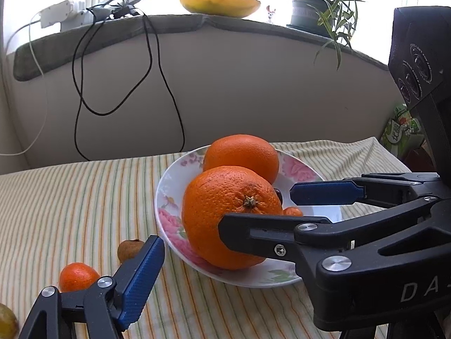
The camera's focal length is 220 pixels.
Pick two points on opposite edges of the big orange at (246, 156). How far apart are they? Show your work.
Actual size ≈ 7.1 cm
Opposite edges: (207, 149), (279, 162)
Size in the image = √((279 − 207)² + (162 − 149)²) = 73 px
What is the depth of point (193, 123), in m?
0.470
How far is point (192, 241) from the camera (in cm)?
13.0
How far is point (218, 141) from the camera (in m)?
0.204
